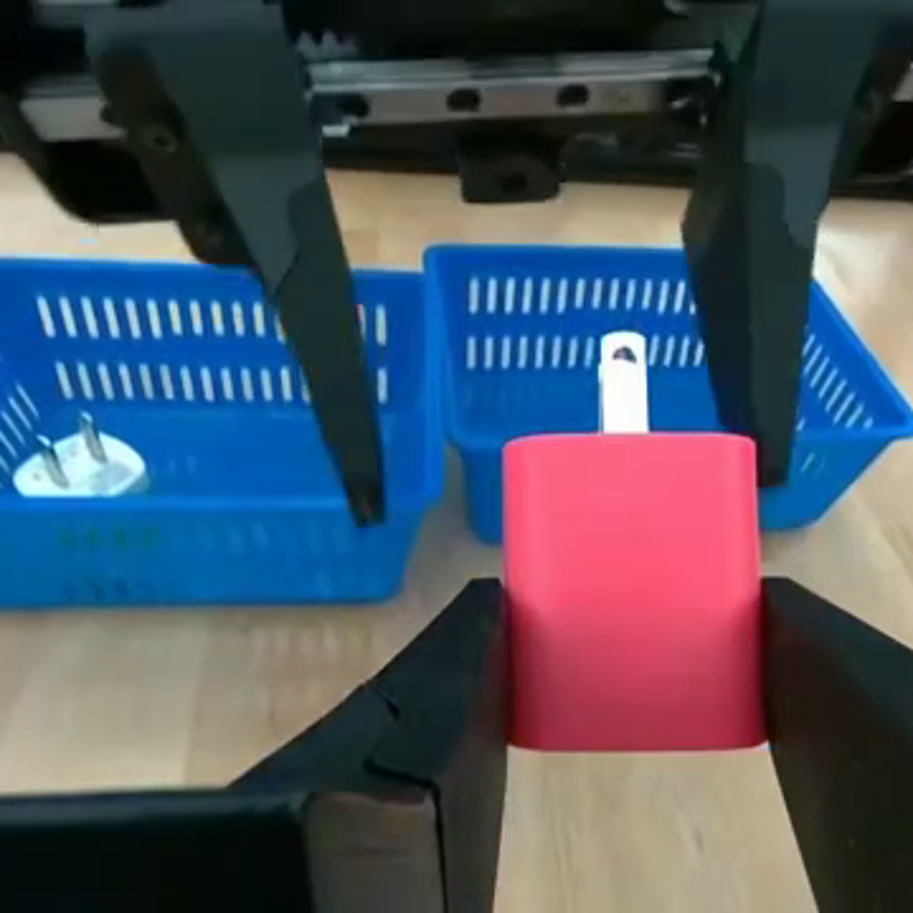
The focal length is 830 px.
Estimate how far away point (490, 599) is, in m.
0.099
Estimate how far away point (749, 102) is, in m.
0.128
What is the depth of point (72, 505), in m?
0.198
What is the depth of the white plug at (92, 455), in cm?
22.1
